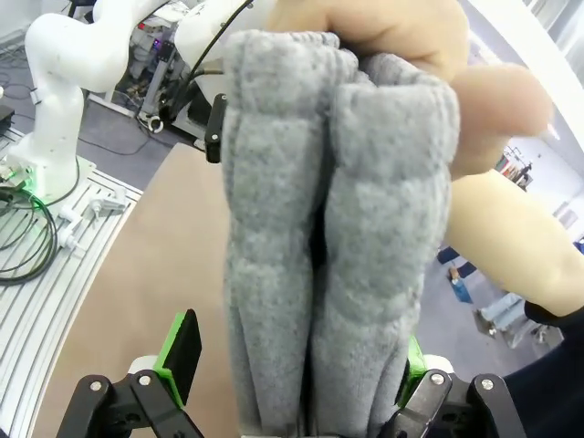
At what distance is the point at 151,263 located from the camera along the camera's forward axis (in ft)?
1.71

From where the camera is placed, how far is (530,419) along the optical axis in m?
0.34

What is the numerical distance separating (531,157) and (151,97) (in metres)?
6.50

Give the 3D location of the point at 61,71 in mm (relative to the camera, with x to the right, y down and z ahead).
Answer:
(-412, -277, 441)

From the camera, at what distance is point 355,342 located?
0.227 ft

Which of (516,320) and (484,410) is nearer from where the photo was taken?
(484,410)

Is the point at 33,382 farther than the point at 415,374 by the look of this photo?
Yes

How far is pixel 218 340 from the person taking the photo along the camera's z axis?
49.2 centimetres

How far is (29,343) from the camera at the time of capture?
41.5 cm

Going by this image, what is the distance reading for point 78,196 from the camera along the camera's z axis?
0.67 meters

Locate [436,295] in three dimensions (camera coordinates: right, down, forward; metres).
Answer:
(1.363, 0.645, 2.893)

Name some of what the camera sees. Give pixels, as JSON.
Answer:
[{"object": "bunched grey fabric", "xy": [328, 229]}]

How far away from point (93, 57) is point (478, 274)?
15.030ft

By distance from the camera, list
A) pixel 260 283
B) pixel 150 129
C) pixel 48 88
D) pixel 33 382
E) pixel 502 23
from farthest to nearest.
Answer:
pixel 502 23, pixel 150 129, pixel 48 88, pixel 33 382, pixel 260 283

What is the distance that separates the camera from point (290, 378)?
0.08 meters

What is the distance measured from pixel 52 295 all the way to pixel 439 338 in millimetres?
2678

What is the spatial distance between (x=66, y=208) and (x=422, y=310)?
8.690 ft

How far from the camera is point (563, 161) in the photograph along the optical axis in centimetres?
473.2
